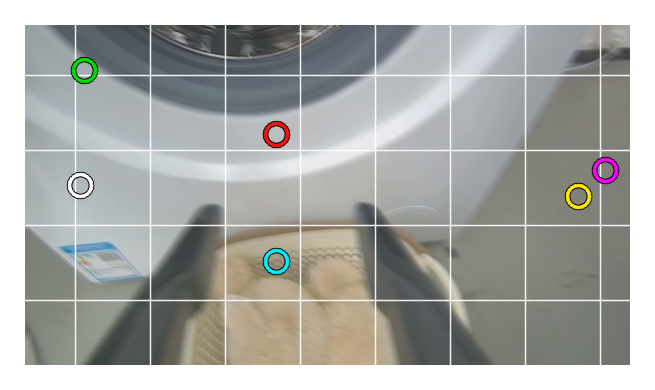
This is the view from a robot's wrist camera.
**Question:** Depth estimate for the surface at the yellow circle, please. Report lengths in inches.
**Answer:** around 27.2 inches

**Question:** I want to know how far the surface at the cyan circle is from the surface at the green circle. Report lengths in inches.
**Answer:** around 12.7 inches

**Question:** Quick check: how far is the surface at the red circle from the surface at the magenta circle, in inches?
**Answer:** around 29.8 inches

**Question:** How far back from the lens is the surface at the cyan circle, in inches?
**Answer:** around 18.6 inches

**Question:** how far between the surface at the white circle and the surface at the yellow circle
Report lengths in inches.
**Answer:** around 33.5 inches

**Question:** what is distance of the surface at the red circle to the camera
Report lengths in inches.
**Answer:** around 14.0 inches

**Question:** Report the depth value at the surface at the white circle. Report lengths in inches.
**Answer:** around 13.1 inches

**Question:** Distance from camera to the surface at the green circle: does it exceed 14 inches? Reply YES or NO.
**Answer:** NO

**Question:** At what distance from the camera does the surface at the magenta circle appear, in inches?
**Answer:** around 29.0 inches

